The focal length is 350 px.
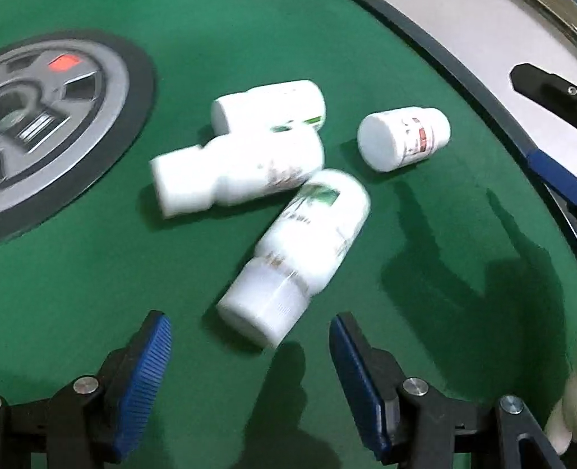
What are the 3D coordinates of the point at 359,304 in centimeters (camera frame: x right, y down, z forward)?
(3.5, 3.4, 16.4)

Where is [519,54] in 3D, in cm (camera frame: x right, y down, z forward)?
(67.6, -49.7, 71.6)

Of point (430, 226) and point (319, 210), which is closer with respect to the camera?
point (319, 210)

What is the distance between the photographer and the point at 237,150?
0.501 ft

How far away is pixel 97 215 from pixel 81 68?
14.3cm

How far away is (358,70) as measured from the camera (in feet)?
0.901

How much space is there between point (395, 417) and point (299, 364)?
0.246 ft

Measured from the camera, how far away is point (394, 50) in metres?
0.317

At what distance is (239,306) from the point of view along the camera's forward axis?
0.126 meters

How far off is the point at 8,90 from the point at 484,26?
3.690ft

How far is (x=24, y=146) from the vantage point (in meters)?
0.162

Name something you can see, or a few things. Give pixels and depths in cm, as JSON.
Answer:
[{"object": "long bottle", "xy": [235, 174], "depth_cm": 15.2}, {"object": "flat round wheel mat", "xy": [22, 135], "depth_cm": 16.5}, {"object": "red-label bottle", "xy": [404, 138], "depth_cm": 18.5}, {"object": "green tabletop", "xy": [42, 289], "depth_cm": 12.9}, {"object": "green-label bottle", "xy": [269, 107], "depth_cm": 17.3}]

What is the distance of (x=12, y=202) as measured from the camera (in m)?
0.144

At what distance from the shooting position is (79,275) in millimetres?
138

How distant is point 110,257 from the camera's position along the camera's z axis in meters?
0.146

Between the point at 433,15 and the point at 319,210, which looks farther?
the point at 433,15

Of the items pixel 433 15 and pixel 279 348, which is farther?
pixel 433 15

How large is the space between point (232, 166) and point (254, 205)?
3.2cm
